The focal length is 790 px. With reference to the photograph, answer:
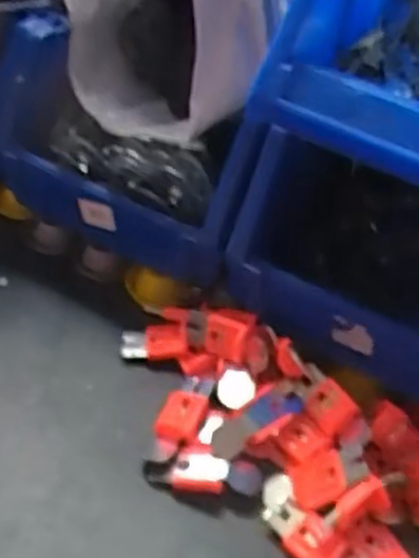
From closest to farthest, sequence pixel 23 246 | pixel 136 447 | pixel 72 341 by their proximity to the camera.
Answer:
1. pixel 136 447
2. pixel 72 341
3. pixel 23 246

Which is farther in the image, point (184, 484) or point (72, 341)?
point (72, 341)

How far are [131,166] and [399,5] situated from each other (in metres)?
0.214

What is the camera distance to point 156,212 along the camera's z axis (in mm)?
519

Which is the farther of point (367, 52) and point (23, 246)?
point (23, 246)

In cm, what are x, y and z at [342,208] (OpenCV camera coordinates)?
(9.8, -5.2, 58.3)

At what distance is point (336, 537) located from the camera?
0.434m

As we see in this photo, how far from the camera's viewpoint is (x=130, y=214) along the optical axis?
53.1 cm

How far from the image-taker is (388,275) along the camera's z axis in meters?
0.576

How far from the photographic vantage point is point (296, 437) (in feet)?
1.559

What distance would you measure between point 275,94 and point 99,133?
18.2 centimetres

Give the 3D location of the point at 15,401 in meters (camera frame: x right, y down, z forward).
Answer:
(-0.118, 0.073, 0.494)

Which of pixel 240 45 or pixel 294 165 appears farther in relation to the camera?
pixel 294 165

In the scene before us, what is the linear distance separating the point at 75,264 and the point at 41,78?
0.138 m

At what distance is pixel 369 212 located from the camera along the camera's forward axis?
582mm

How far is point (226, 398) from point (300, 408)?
0.145 ft

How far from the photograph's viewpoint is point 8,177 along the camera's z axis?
584 millimetres

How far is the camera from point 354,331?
1.566 feet

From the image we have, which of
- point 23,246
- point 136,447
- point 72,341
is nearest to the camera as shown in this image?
point 136,447

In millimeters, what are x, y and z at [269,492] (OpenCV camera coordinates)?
(33, 116, 454)

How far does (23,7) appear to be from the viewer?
0.582 metres

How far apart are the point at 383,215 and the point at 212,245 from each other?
0.147 m

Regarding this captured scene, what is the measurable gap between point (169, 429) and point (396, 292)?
20.1 centimetres
